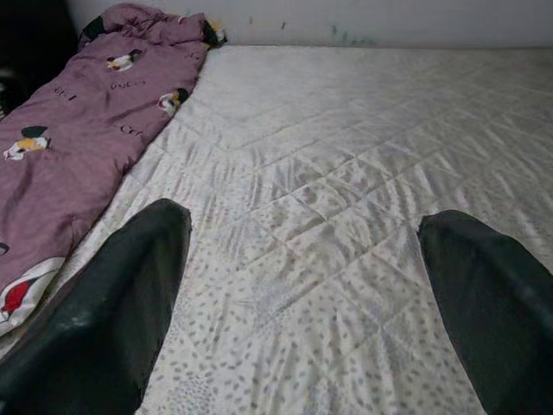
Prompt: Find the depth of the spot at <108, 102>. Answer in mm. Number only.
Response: 904

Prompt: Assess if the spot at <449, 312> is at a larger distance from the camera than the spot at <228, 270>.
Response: No.

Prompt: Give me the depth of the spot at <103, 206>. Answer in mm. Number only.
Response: 634

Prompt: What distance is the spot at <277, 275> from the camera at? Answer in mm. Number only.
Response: 523

